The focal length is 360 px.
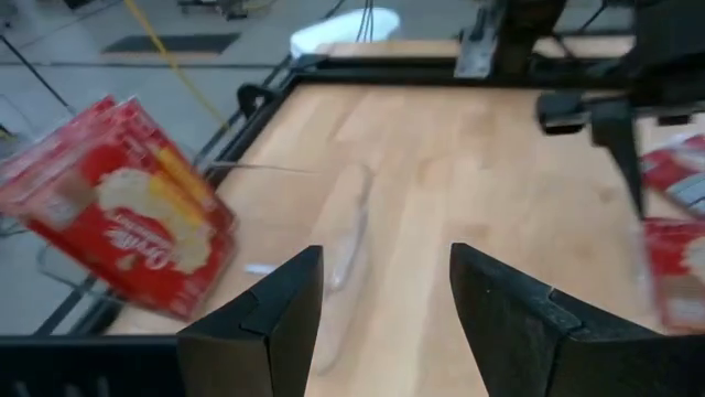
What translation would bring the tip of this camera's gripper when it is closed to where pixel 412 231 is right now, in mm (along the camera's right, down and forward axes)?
(51, 12, 275)

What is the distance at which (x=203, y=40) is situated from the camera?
10.683 ft

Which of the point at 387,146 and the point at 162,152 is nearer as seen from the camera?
the point at 162,152

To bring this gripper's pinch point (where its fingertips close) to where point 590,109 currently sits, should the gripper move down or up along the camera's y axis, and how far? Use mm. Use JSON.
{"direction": "up", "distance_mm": 89}

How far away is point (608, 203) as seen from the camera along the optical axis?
1.220 feet

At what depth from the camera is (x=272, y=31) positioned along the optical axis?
124.49 inches

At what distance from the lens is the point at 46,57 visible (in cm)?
343.6

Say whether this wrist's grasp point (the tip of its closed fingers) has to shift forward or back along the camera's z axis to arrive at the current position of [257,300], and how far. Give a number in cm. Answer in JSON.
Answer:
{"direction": "back", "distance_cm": 4.0}

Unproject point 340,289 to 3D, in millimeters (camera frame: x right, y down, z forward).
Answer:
(-14, 85, 349)

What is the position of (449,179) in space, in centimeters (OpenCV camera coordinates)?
(11.4, -2.8, 43.0)

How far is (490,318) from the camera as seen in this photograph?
7.9cm

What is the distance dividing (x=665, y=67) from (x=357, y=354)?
0.311 metres

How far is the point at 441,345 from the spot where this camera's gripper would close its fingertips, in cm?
22.1

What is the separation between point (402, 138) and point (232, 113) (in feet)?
6.642

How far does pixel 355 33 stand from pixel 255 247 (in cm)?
114.1

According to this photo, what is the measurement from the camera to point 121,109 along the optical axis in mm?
319

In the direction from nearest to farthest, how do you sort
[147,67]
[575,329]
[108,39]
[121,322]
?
[575,329] < [121,322] < [147,67] < [108,39]

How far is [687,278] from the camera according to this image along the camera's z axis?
292 millimetres

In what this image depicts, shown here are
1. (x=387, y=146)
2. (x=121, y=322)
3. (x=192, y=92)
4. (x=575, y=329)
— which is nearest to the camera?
(x=575, y=329)

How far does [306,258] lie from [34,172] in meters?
0.288

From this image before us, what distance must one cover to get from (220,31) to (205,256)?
3610 mm

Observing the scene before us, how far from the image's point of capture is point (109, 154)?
0.967 feet

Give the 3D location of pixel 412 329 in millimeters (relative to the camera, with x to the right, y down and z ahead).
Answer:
(50, 110, 310)

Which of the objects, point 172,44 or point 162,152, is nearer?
point 162,152

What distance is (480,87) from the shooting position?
0.559 meters

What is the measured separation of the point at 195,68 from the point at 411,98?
2.795 meters

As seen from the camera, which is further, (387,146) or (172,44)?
(172,44)
